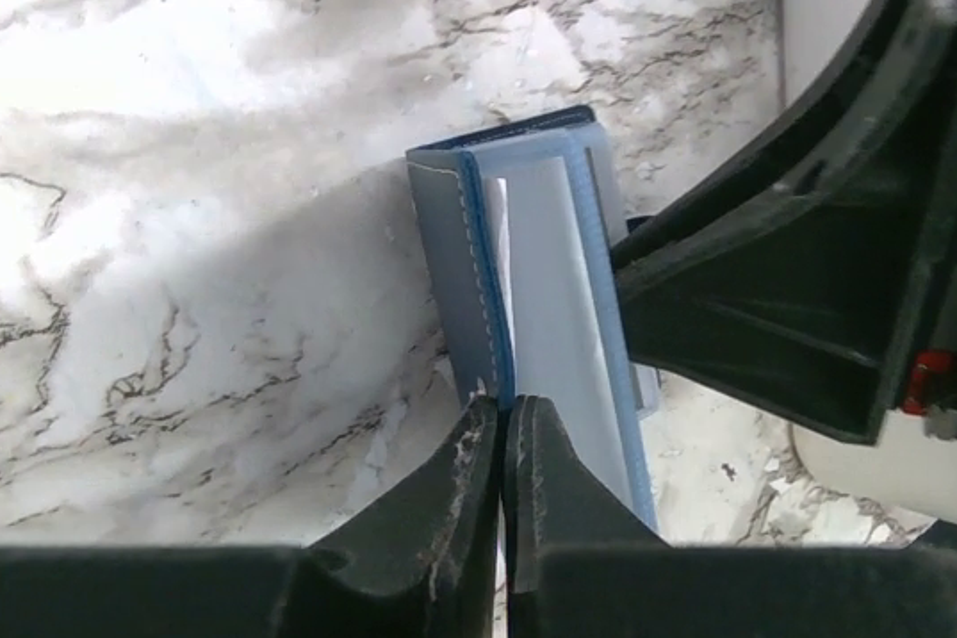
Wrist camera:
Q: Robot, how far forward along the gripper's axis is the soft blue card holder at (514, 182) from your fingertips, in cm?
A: 3.7 centimeters.
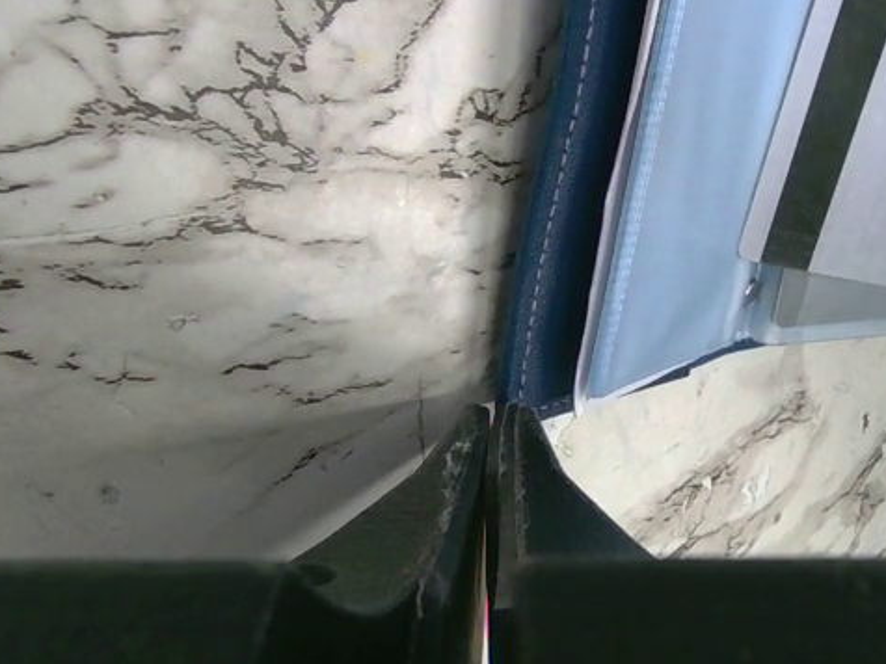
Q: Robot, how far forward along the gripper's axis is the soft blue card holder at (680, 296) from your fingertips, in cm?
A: 3.0 centimeters.
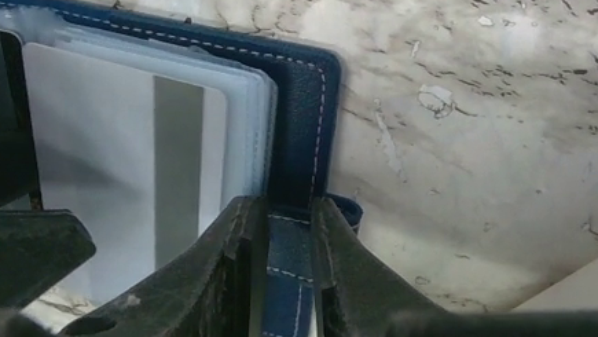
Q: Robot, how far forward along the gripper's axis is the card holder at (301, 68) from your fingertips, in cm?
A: 2.1 centimeters.
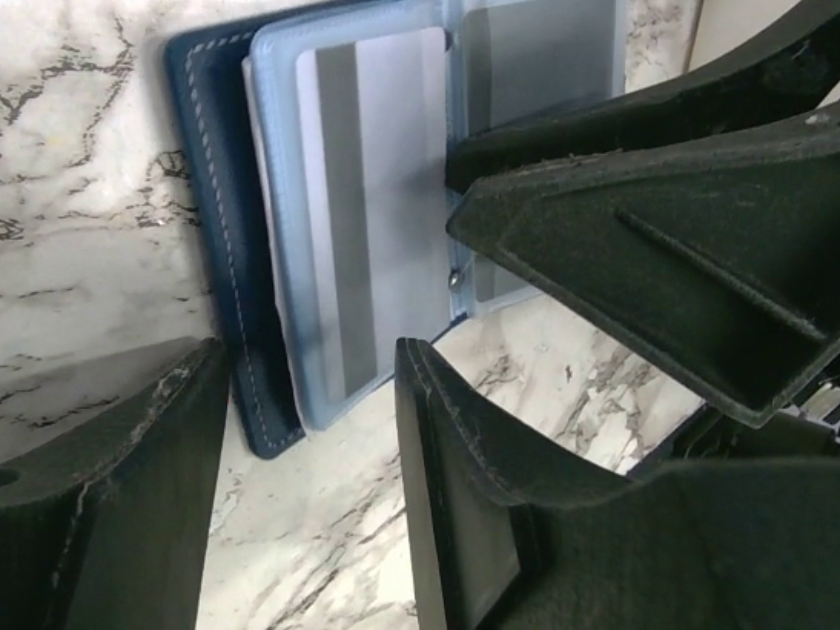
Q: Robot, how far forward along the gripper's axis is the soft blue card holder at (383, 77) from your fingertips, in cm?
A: 5.4 centimeters.
